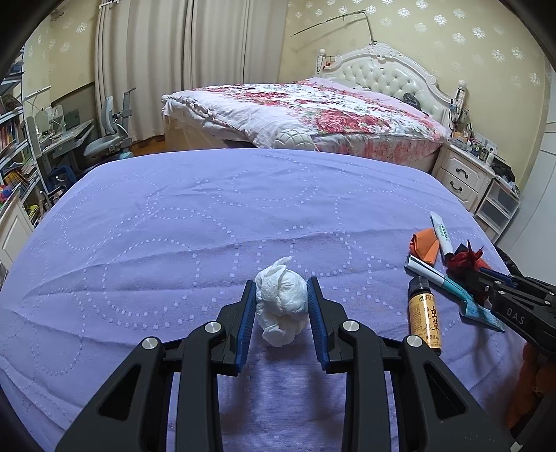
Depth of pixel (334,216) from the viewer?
~9.1in.
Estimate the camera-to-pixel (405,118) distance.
~41.2in.
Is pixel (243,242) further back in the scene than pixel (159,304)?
Yes.
